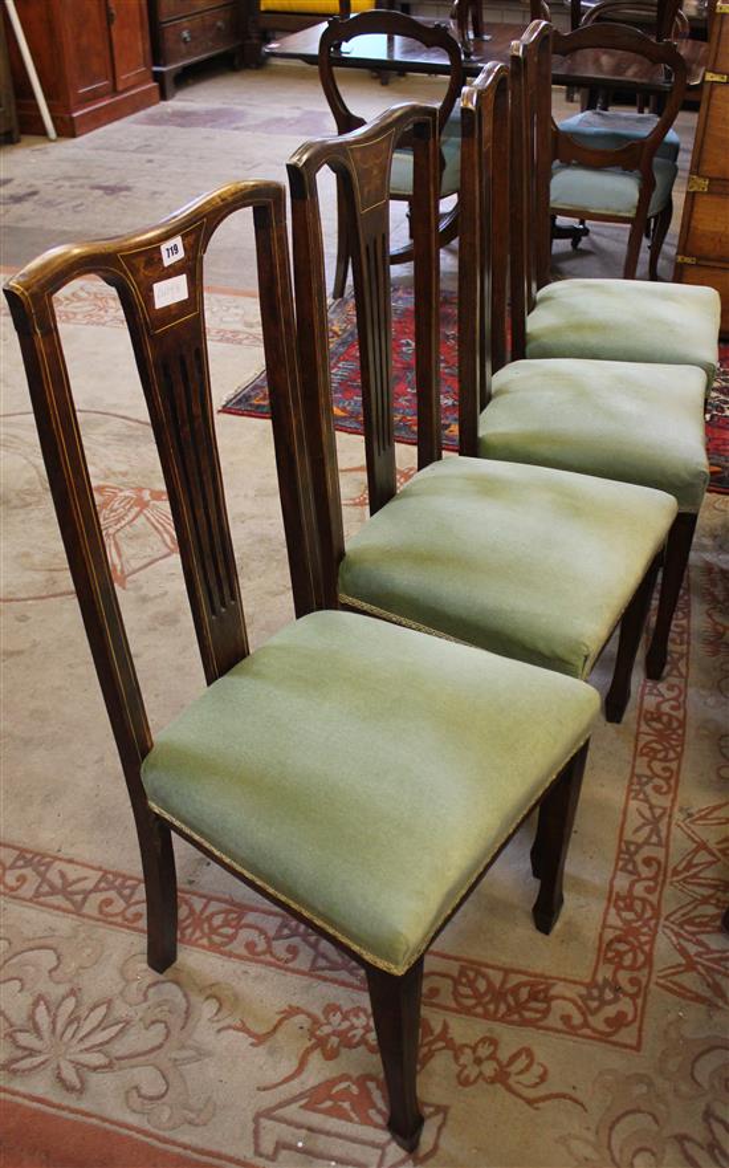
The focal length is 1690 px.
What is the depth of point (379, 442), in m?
2.52
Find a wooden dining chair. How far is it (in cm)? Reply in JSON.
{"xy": [453, 509], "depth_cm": 247.8}
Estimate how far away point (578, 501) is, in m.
2.51
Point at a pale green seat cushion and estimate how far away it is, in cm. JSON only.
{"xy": [365, 772], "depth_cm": 201.2}
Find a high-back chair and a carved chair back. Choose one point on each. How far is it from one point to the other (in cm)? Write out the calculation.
High-back chair: at (310, 686), depth ≈ 213.3 cm
Carved chair back: at (371, 306), depth ≈ 240.7 cm
Difference in the image plane ≈ 52.8 cm
Depth difference = 240.7 - 213.3 = 27.4 cm
Distance = √(difference in the image plane² + depth difference²) = √(52.8² + 27.4²) = 59.5 cm
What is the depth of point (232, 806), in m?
2.03
